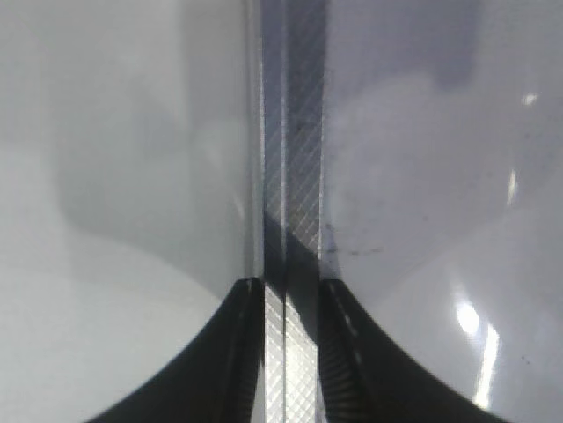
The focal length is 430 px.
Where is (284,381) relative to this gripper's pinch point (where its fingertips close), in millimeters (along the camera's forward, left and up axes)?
(5, 1, -21)

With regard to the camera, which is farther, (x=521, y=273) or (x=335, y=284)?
(x=521, y=273)

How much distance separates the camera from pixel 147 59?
0.100m

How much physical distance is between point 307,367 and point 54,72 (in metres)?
0.100

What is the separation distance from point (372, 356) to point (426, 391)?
0.013 meters

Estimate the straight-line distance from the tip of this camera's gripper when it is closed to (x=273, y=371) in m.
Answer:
0.019

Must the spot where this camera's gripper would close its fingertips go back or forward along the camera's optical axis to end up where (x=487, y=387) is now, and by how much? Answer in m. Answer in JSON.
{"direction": "forward", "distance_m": 0.027}

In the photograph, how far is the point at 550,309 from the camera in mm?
142

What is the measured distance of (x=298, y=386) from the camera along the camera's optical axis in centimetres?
12.7

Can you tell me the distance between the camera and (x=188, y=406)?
0.064 metres

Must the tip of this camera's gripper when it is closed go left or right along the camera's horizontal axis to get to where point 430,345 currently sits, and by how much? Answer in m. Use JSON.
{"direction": "right", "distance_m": 0.044}

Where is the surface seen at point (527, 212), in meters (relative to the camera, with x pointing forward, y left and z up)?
(0.127, -0.071, -0.005)

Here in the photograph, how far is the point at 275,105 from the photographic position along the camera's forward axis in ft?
0.334

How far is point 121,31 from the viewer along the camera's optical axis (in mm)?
97

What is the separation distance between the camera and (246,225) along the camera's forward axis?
11.6cm

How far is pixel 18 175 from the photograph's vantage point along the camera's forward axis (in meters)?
0.101

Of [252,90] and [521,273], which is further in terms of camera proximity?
[521,273]

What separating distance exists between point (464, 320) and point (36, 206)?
125mm

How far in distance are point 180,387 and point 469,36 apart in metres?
0.101

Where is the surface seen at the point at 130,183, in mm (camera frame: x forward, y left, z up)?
(108, 37, 3)

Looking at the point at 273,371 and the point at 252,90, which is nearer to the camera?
the point at 252,90

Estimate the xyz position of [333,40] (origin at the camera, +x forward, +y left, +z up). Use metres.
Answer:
(0.101, -0.012, 0.036)

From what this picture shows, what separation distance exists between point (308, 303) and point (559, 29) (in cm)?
9.7

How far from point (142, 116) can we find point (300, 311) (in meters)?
0.065

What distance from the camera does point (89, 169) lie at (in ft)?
0.343
